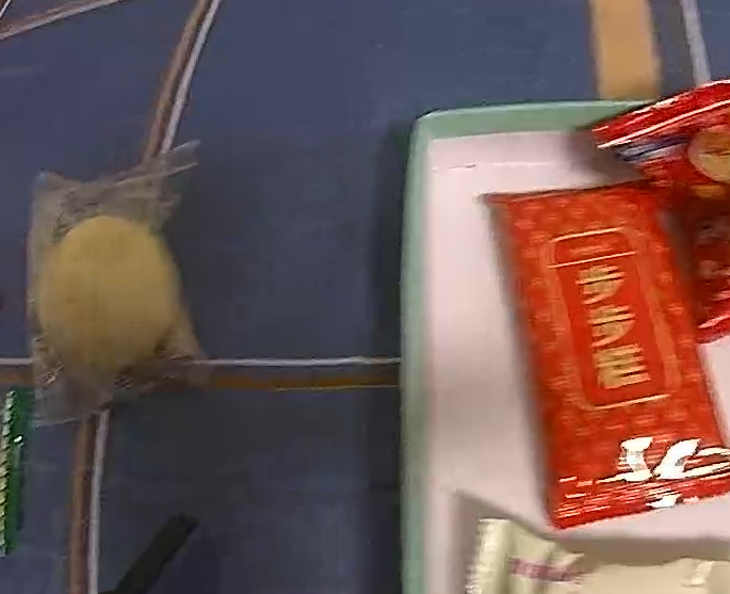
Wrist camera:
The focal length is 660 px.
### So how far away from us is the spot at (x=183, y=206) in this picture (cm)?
approx. 27.0 cm

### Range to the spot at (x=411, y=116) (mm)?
approx. 262 mm

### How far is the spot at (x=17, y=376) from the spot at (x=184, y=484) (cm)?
approx. 10.1 cm

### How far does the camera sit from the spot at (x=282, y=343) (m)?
approx. 0.233 m

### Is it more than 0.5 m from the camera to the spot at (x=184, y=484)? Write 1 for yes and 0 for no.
0

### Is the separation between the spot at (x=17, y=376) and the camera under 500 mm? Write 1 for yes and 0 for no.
1

